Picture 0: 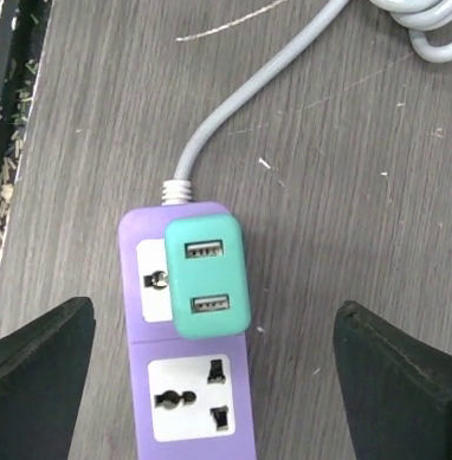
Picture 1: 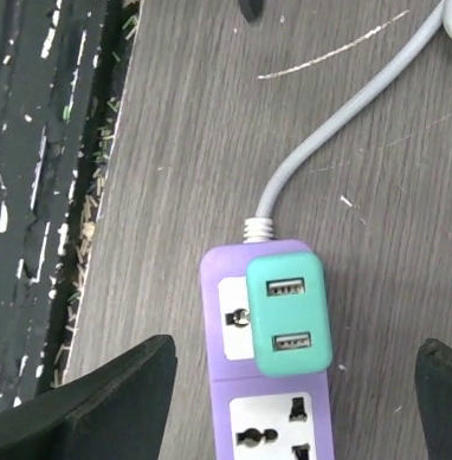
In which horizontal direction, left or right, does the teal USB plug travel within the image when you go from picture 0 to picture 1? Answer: right
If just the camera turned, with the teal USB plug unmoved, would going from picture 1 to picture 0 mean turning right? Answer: yes
